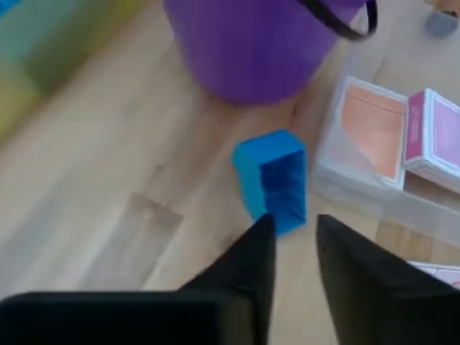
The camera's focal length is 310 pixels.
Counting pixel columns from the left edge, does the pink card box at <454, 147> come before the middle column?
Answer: No.
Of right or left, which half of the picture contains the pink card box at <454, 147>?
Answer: Right.
